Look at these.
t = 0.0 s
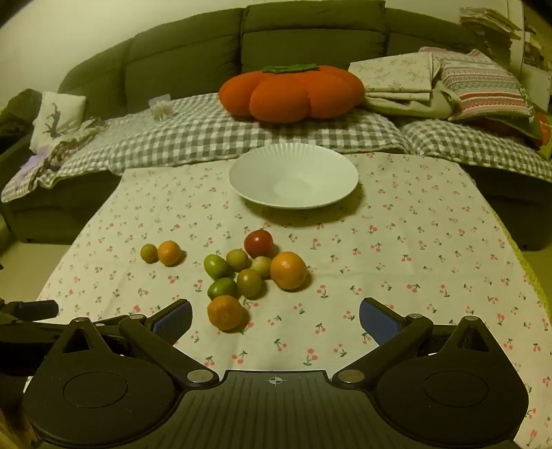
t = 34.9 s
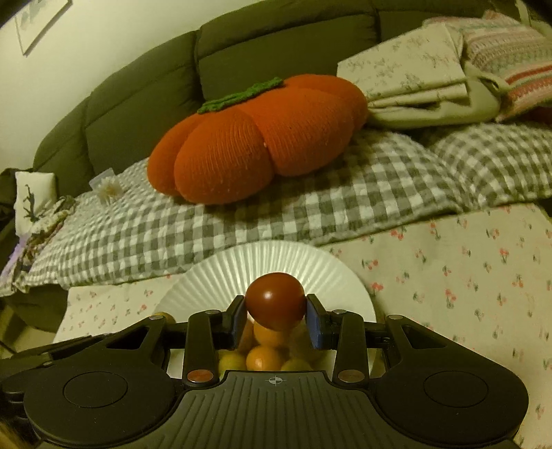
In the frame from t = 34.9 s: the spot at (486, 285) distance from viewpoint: 0.19 m
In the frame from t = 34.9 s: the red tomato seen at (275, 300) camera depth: 0.13 m
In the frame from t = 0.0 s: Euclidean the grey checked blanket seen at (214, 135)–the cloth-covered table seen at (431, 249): 0.50 m
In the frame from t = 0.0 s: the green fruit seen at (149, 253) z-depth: 0.34 m
